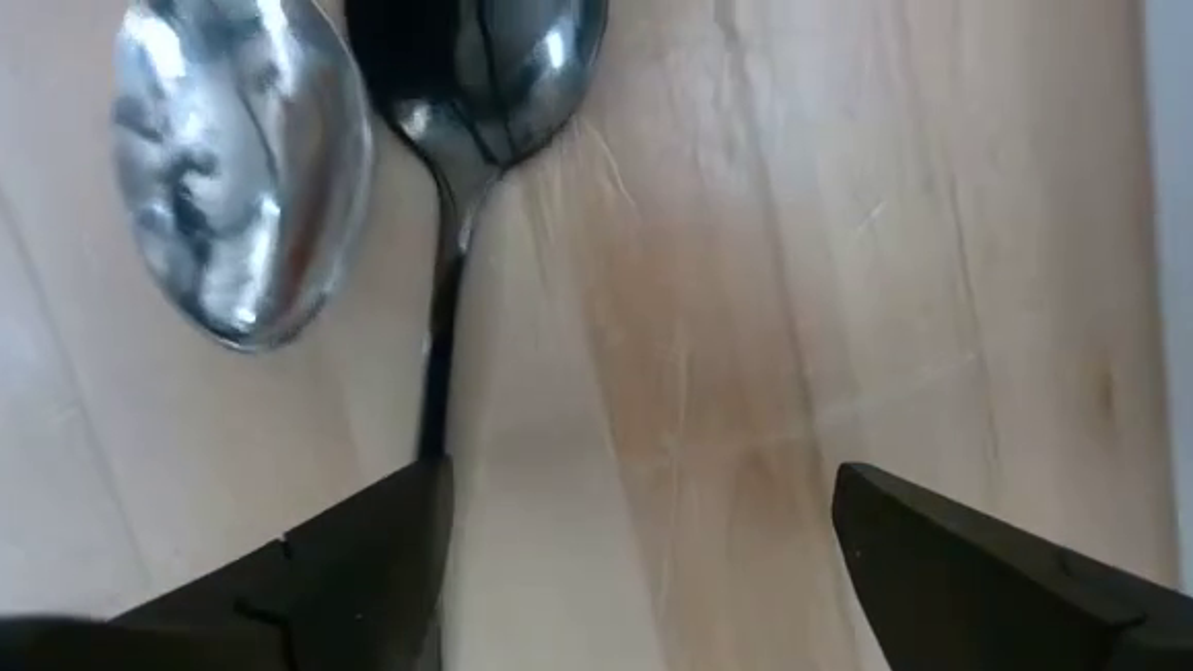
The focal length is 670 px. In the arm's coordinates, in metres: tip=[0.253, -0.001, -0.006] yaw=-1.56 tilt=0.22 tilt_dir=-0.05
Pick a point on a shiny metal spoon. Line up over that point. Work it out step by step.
Shiny metal spoon: pixel (246, 186)
Going straight down, the gripper lands at: (645, 473)
Offset right in the image ≈ -0.056 m
Offset up in the image ≈ 0.047 m
Image right, in the arm's axes = (cos(yaw), sin(yaw)) = (cos(-1.56), sin(-1.56)) = (0.011, -1.000)
Image up, in the arm's axes = (-sin(yaw), cos(yaw)) = (1.000, 0.011)
Move = offset right × image right + offset up × image up = -0.056 × (0.011, -1.000) + 0.047 × (1.000, 0.011) = (0.046, 0.057) m
Target = tip + move = (0.253, -0.001) + (0.046, 0.057) = (0.299, 0.056) m
Distance to move = √(0.046² + 0.057²) = 0.073 m
Lined up before moving (within 0.02 m)? 0.073 ≥ 0.02, so no
